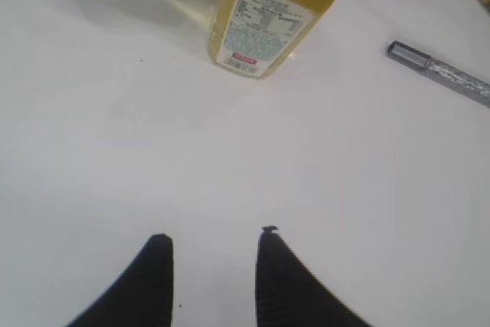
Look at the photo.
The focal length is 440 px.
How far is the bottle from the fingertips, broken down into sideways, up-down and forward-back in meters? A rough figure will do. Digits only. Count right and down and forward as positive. 0.03, -0.06, 0.14
